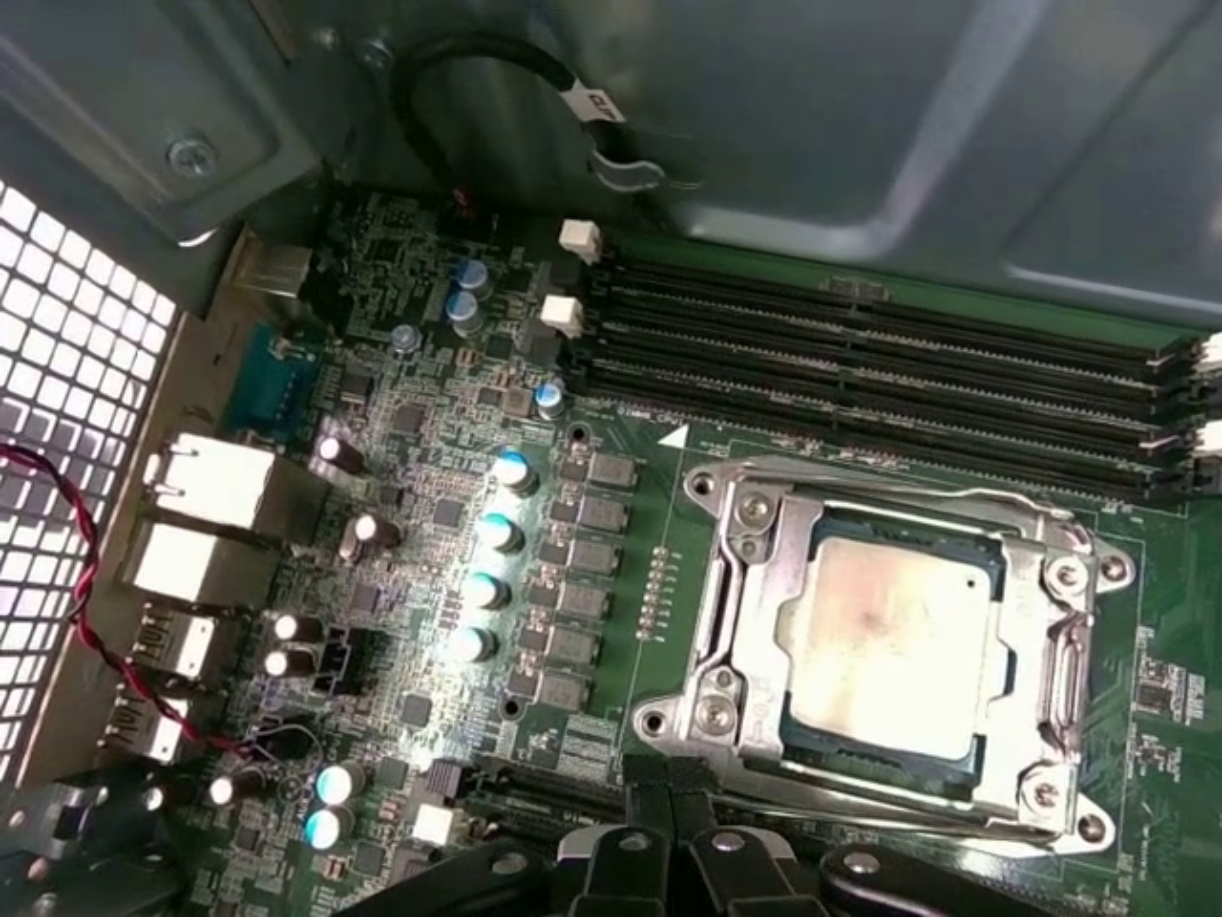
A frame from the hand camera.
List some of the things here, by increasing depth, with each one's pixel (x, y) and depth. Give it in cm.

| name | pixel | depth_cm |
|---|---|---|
| cylindrical capacitor | [325, 830] | 16.1 |
| metal CPU socket bracket | [867, 650] | 16.3 |
| cylindrical capacitor | [337, 784] | 16.3 |
| cylindrical capacitor | [241, 784] | 16.6 |
| cylindrical capacitor | [291, 661] | 16.8 |
| cylindrical capacitor | [287, 627] | 16.8 |
| cylindrical capacitor | [472, 644] | 16.9 |
| black cable | [613, 142] | 17.1 |
| cylindrical capacitor | [480, 589] | 17.2 |
| cylindrical capacitor | [375, 530] | 17.3 |
| cylindrical capacitor | [497, 532] | 17.5 |
| black memory slot | [1012, 461] | 17.5 |
| cylindrical capacitor | [512, 469] | 17.7 |
| cylindrical capacitor | [335, 451] | 17.8 |
| cylindrical capacitor | [550, 398] | 18.1 |
| green motherboard | [438, 551] | 18.2 |
| black memory slot | [879, 316] | 18.3 |
| cylindrical capacitor | [463, 310] | 18.7 |
| cylindrical capacitor | [472, 276] | 19.0 |
| cylindrical capacitor | [405, 339] | 19.3 |

